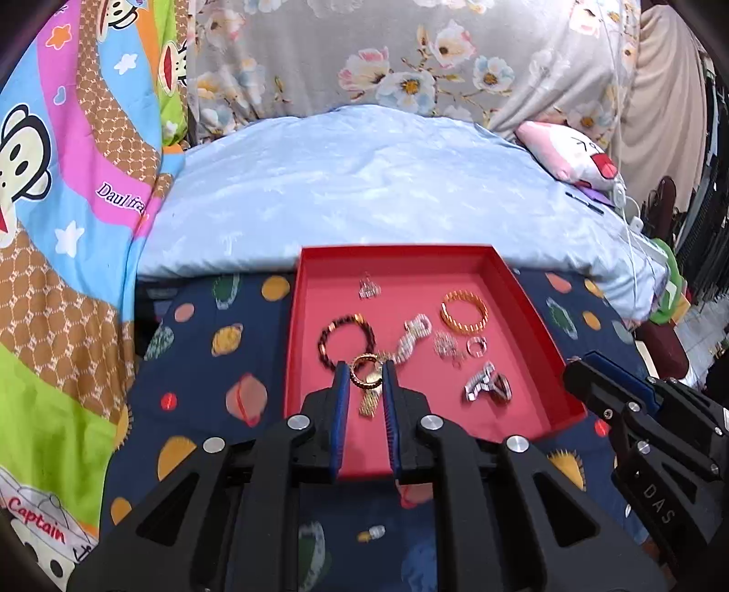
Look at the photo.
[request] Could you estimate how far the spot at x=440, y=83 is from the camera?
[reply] 30.3 in.
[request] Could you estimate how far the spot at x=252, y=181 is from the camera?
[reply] 18.4 in.
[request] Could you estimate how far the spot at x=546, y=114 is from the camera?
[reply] 29.6 in.
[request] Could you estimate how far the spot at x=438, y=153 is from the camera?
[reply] 26.7 in.
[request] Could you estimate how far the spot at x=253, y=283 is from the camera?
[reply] 13.1 in.
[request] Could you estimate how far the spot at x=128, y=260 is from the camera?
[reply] 11.7 in.
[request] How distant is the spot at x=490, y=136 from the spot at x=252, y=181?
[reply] 35.4 in.
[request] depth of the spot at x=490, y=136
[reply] 34.4 in.
